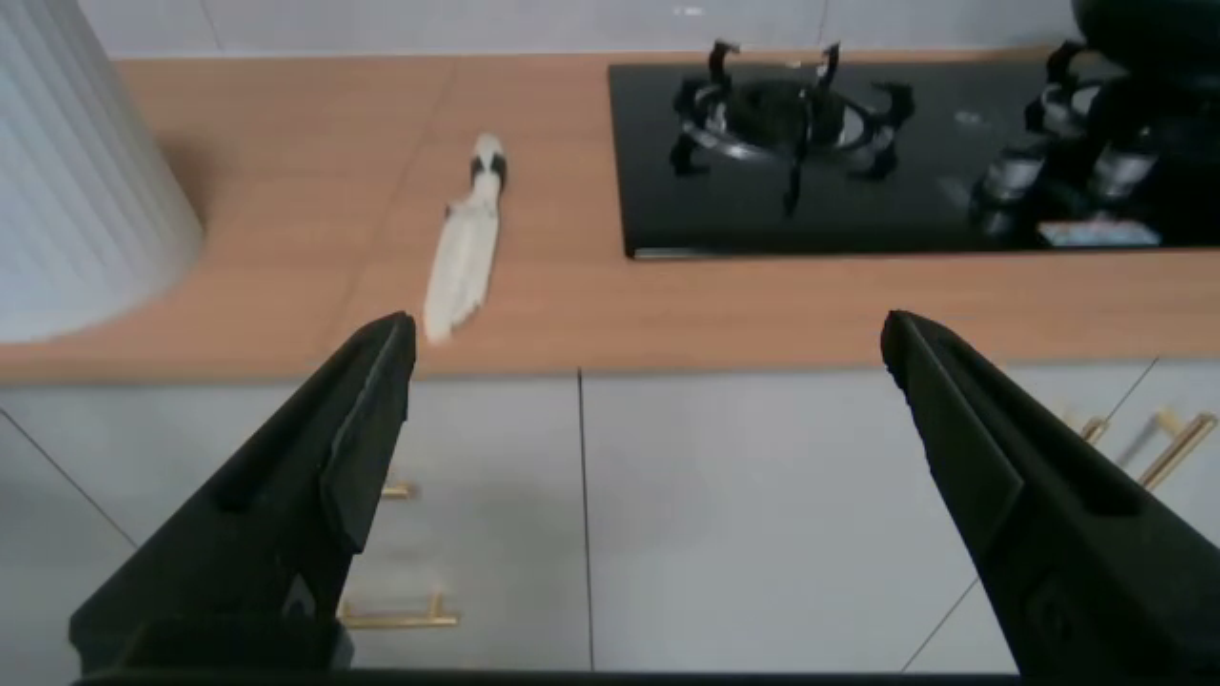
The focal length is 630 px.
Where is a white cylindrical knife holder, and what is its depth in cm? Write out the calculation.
Position in the image: (71, 176)
Edges: (101, 48), (101, 322)
Span in the image = 322 - 48 = 274 px
Real span: about 16.6 cm
Distance from the camera = focal length * real span / span in the image = 630 * 16.6 / 274 = 38.2 cm
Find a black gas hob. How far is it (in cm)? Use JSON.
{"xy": [860, 132], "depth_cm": 59.9}
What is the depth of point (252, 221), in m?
0.494
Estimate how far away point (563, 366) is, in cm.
39.3
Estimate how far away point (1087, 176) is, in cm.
56.0
